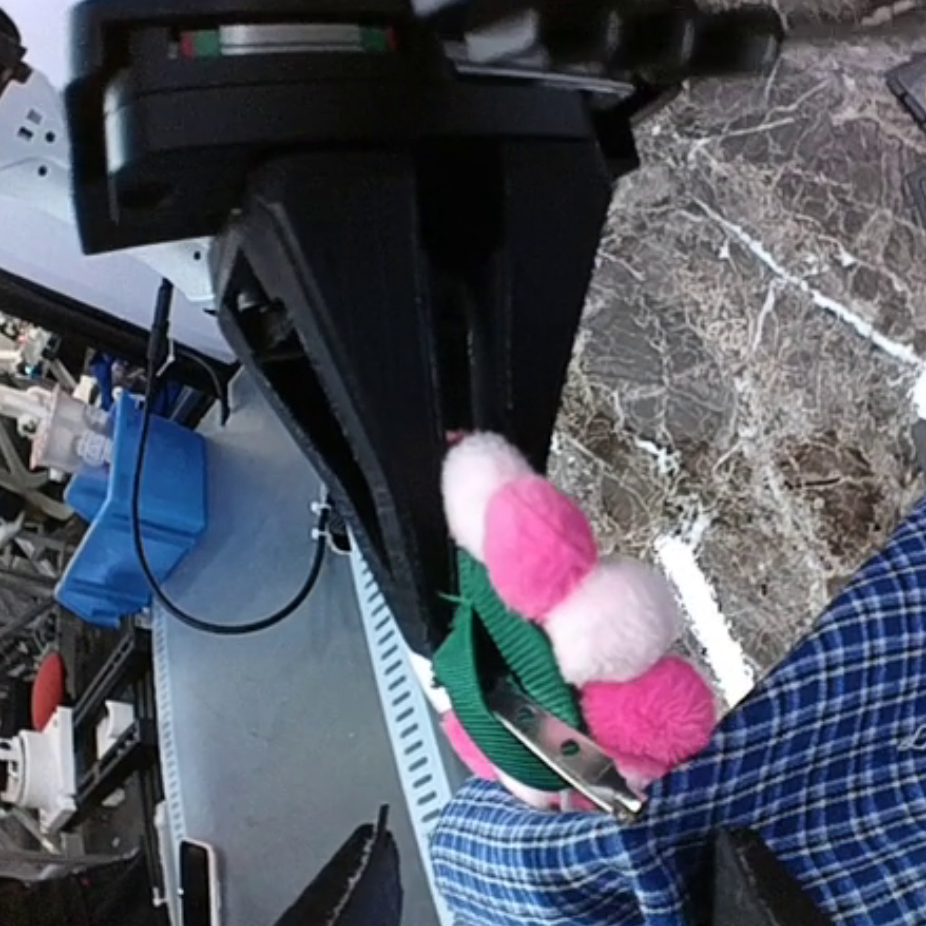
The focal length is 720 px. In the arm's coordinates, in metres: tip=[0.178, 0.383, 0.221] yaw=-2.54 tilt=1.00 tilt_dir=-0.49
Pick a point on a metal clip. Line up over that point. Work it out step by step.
Metal clip: pixel (566, 749)
Going straight down, the gripper lands at: (561, 858)
Offset right in the picture: about 0.007 m
Offset up in the picture: about 0.016 m
Picture right, in the arm's axes = (cos(yaw), sin(yaw)) = (cos(-2.54), sin(-2.54)) = (-0.824, -0.566)
Picture up, in the arm's axes = (-sin(yaw), cos(yaw)) = (0.566, -0.824)
Move = offset right * picture right + offset up * picture up = 0.007 * (-0.824, -0.566) + 0.016 * (0.566, -0.824) = (0.003, -0.017) m
New position = tip + move = (0.178, 0.383) + (0.003, -0.017) = (0.181, 0.366) m
Length of the move = sqrt(0.003^2 + (-0.017)^2) = 0.017 m
Lined up to begin with (within 0.02 m)? 0.017 < 0.02, so yes
